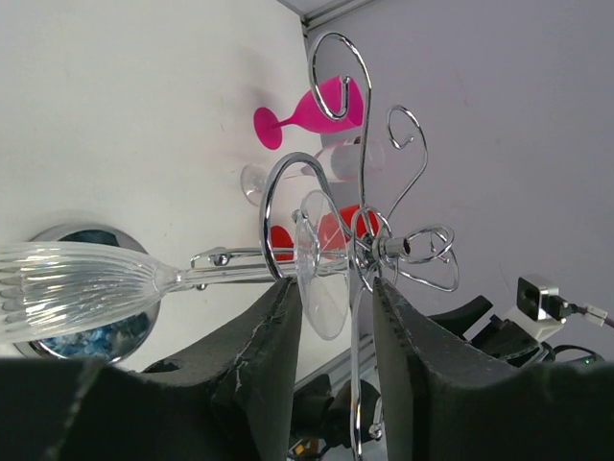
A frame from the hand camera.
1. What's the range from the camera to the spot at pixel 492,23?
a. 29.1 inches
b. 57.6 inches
a. 29.1 inches
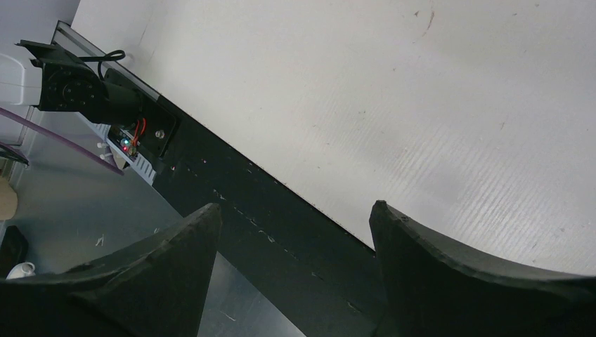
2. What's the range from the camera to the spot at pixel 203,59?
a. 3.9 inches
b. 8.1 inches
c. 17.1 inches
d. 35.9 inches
c. 17.1 inches
